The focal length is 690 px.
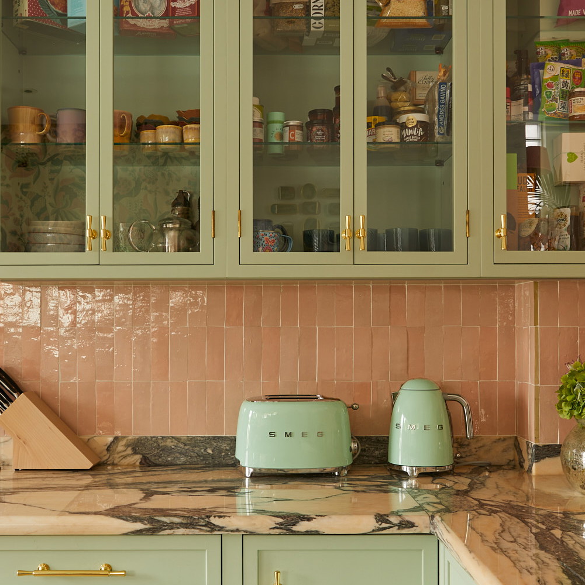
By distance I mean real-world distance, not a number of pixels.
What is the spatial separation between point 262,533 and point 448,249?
0.83 metres

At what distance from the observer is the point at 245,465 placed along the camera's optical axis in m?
1.84

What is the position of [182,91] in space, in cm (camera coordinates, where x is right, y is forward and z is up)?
(-28, 181, 52)

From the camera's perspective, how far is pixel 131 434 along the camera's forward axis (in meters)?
2.07

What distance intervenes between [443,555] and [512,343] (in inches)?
32.6

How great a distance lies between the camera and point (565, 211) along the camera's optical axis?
1769 millimetres

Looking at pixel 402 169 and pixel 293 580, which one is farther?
pixel 402 169

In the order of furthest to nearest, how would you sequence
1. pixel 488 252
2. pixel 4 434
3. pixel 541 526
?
1. pixel 4 434
2. pixel 488 252
3. pixel 541 526

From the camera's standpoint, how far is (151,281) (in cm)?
196

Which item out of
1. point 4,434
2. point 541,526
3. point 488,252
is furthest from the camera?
point 4,434

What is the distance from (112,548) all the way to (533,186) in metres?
1.33

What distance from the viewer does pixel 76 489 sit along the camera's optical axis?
5.72 feet

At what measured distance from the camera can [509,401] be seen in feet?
6.81

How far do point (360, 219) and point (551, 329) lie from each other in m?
0.65

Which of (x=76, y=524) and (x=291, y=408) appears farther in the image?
(x=291, y=408)

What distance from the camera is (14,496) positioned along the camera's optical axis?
167 cm

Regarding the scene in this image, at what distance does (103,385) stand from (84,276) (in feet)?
1.44

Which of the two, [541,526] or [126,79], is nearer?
[541,526]

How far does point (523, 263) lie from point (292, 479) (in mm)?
823

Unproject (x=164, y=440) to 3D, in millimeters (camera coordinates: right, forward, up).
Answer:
(-384, 2066, -442)

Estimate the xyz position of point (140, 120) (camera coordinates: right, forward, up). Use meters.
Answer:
(-0.39, 1.82, 0.44)

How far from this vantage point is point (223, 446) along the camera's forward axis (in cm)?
206

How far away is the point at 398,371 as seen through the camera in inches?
81.8
